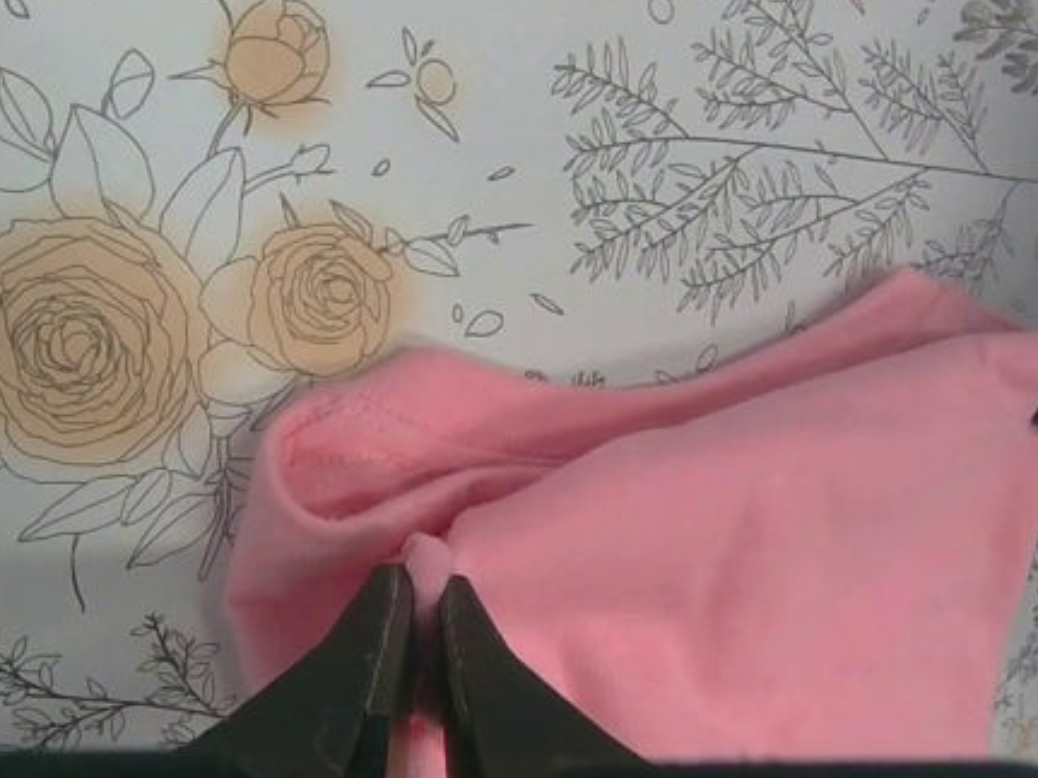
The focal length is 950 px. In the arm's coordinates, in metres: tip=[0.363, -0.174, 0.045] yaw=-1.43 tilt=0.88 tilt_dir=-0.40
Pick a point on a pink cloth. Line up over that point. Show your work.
Pink cloth: at (641, 569)
Where the gripper would land: (420, 592)
Error right in the picture ≈ 0.051 m
Error up in the picture ≈ -0.003 m
Picture right, in the arm's axes = (cos(yaw), sin(yaw)) = (cos(-1.43), sin(-1.43)) = (0.140, -0.990)
Picture up, in the arm's axes = (-sin(yaw), cos(yaw)) = (0.990, 0.140)
Move = error right * picture right + error up * picture up = 0.051 * (0.140, -0.990) + (-0.003) * (0.990, 0.140) = (0.004, -0.051) m
New position = tip + move = (0.363, -0.174) + (0.004, -0.051) = (0.367, -0.225) m
Distance to move = sqrt(0.004^2 + (-0.051)^2) = 0.051 m
Lined up before moving (within 0.02 m)? 0.051 >= 0.02, so no
